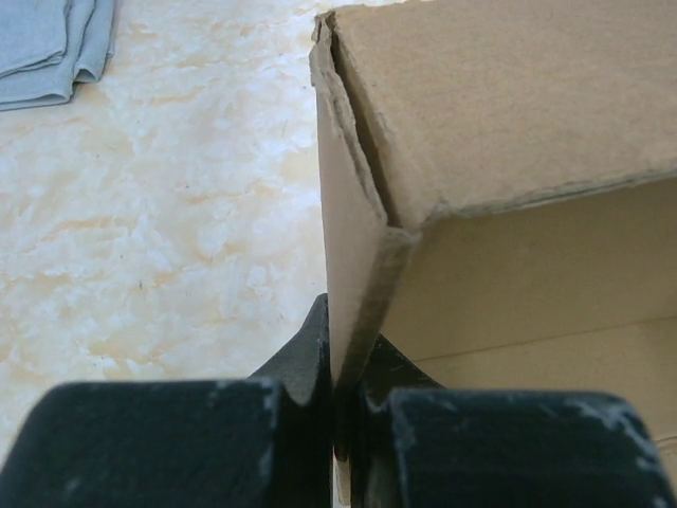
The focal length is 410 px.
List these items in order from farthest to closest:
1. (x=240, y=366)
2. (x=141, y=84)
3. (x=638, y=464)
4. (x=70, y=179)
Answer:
(x=141, y=84) → (x=70, y=179) → (x=240, y=366) → (x=638, y=464)

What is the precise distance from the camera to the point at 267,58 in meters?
0.415

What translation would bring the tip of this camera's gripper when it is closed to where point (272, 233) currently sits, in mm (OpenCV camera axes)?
(-56, -35, 167)

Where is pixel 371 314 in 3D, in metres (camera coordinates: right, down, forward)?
(0.004, 0.010, 0.066)

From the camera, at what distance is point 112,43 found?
45.5cm

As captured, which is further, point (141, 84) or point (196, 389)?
point (141, 84)

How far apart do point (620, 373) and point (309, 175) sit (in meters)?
0.248

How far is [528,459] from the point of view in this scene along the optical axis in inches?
1.19

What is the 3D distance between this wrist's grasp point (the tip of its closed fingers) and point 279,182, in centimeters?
21.2

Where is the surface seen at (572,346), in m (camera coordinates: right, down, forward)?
(0.124, 0.050, 0.221)

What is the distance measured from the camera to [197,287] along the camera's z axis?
302mm

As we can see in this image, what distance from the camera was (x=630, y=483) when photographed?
2.9 cm

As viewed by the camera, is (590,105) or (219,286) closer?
(590,105)

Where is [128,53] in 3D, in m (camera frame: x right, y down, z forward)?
(-0.235, -0.219, 0.446)

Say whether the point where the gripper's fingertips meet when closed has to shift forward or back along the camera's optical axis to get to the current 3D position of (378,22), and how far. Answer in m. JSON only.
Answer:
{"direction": "back", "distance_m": 0.063}

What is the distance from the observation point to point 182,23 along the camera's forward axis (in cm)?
46.0

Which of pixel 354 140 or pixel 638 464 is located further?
pixel 354 140

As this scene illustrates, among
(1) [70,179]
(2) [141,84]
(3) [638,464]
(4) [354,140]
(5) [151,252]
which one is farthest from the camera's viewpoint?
(2) [141,84]

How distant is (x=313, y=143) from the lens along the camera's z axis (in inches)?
13.95

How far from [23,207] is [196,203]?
0.528ft

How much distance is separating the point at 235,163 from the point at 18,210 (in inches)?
7.71

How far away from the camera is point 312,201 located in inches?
12.82

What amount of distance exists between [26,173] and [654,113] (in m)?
0.467

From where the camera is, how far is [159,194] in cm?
34.7

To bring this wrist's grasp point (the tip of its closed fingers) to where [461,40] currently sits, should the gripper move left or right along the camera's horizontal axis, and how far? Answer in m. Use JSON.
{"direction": "right", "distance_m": 0.023}

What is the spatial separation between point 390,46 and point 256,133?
0.307m

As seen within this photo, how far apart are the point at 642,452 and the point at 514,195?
0.034 meters
